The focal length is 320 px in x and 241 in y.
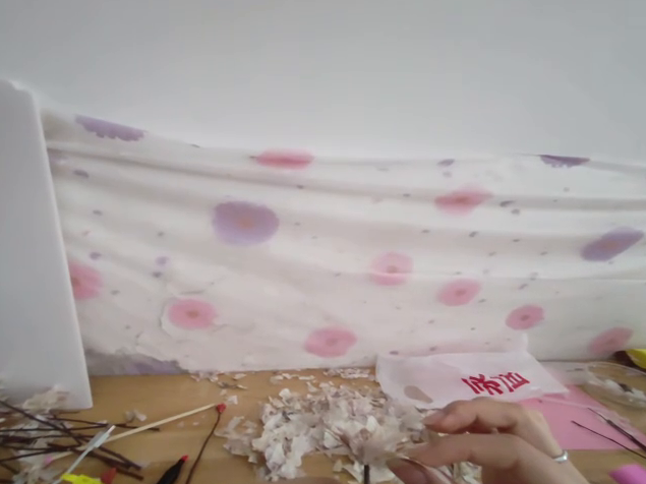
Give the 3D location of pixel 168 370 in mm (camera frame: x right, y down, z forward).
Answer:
(-275, 302, 517)

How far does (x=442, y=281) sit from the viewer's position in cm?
56.4

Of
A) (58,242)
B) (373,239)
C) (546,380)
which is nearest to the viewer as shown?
(58,242)

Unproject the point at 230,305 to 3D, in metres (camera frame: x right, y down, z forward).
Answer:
(-0.154, 0.139, 0.505)

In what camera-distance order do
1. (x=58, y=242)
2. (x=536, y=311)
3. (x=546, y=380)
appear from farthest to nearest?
(x=536, y=311) → (x=546, y=380) → (x=58, y=242)

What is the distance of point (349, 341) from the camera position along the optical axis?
1.868 ft

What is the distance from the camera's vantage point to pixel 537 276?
0.59 metres

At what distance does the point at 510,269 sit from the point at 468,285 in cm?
7.8

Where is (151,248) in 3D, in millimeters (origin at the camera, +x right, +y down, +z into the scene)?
(-244, 12, 444)

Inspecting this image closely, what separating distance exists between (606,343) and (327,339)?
651mm

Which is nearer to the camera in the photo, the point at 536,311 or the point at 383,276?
the point at 383,276

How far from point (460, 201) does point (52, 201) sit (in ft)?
1.78

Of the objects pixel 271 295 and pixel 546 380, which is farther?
pixel 546 380

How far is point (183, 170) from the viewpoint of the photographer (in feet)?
1.36

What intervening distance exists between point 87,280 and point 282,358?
1.190ft

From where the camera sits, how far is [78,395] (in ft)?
1.34

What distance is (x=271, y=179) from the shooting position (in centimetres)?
44.4

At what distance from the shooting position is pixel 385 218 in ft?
1.62

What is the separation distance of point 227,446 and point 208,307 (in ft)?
0.84

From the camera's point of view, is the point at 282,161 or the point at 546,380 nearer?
the point at 282,161

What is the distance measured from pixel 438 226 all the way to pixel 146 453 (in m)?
0.58

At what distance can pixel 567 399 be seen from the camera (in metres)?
0.55

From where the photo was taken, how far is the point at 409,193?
493 mm
